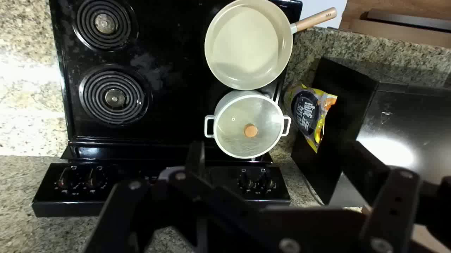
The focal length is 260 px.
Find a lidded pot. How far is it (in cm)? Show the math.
Pixel: (239, 140)
Edge pixels: (220, 148), (272, 100)
Apparent size = sqrt((272 - 220)**2 + (148 - 100)**2) = 71 px
True size ~ 23.8 cm
Depth = focal length * true size / apparent size = 260 * 23.8 / 71 = 87.2 cm
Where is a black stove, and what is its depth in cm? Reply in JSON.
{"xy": [176, 112], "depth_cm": 93.1}
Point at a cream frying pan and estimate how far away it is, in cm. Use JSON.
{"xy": [247, 46], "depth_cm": 84.8}
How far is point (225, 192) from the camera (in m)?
0.097
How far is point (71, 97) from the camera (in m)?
0.843
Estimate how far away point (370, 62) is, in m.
1.016
